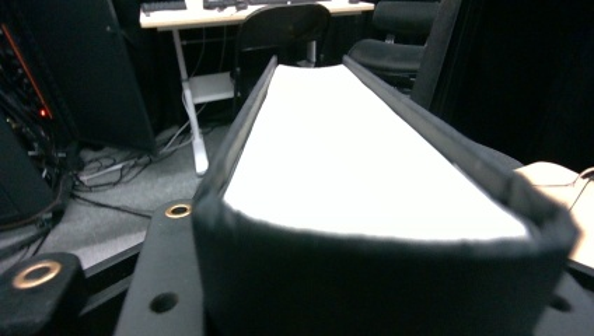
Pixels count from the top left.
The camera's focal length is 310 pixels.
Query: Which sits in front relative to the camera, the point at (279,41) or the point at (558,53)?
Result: the point at (558,53)
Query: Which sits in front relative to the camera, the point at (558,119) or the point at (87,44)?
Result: the point at (558,119)
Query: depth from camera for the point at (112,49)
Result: 1.21 m
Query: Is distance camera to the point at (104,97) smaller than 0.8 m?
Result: no
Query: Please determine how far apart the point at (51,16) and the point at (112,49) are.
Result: 0.28 m
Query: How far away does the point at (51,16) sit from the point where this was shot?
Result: 1.21 m
